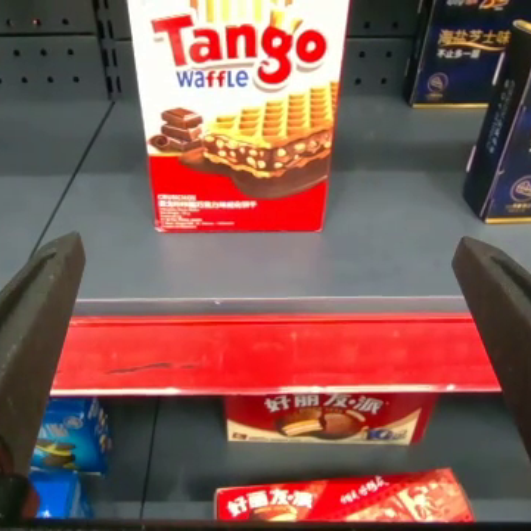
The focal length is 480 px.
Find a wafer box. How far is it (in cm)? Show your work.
Location: (241, 109)
Edge pixels: (142, 116), (337, 116)
Size in pixels = 337 - 142 = 195 px
Physical size ≈ 9.6 cm
Distance from the camera = focal length × physical size / size in pixels = 480 × 9.6 / 195 = 23.6 cm
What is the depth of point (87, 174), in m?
0.336
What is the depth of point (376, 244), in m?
0.267
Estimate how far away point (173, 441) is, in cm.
60.6
